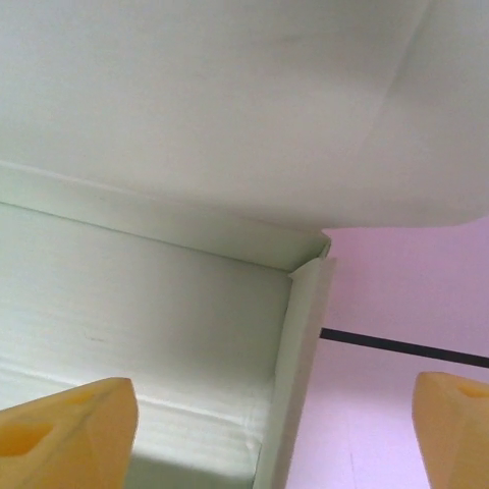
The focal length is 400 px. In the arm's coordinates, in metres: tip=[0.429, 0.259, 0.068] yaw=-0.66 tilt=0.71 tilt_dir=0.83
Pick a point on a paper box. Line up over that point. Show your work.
Paper box: at (132, 265)
Spot straight below the gripper: (263, 380)
Error right in the image ≈ -0.048 m
Error up in the image ≈ 0.042 m
Image right, in the arm's axes = (cos(yaw), sin(yaw)) = (cos(-0.66), sin(-0.66)) = (0.790, -0.613)
Image up, in the arm's axes = (-sin(yaw), cos(yaw)) = (0.613, 0.790)
Move = error right × image right + error up × image up = -0.048 × (0.790, -0.613) + 0.042 × (0.613, 0.790) = (-0.012, 0.063) m
Target = tip + move = (0.429, 0.259) + (-0.012, 0.063) = (0.417, 0.322) m
Distance to move = √((-0.012)² + 0.063²) = 0.064 m
Lined up before the move (within 0.02 m)? 0.064 ≥ 0.02, so no
